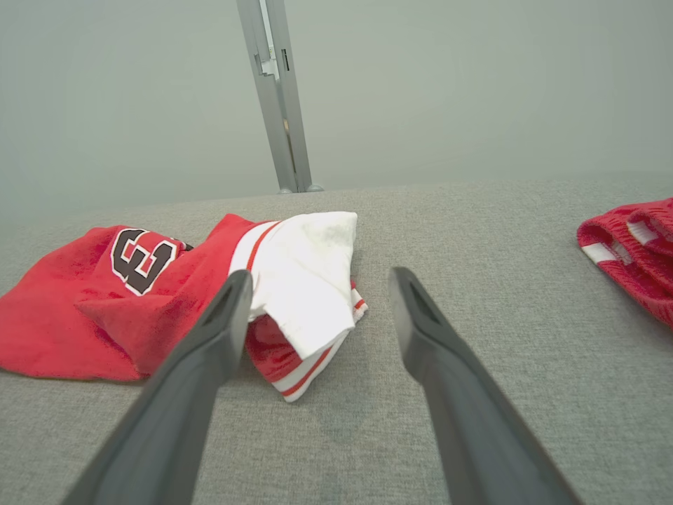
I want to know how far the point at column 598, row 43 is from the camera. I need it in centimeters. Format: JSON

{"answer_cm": 57.4}

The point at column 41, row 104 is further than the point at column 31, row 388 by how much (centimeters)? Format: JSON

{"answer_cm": 45.8}

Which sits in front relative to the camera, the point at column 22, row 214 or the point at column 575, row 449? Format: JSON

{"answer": "point at column 575, row 449"}

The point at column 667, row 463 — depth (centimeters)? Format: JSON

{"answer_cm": 15.7}

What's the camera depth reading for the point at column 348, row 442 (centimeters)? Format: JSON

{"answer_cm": 17.4}

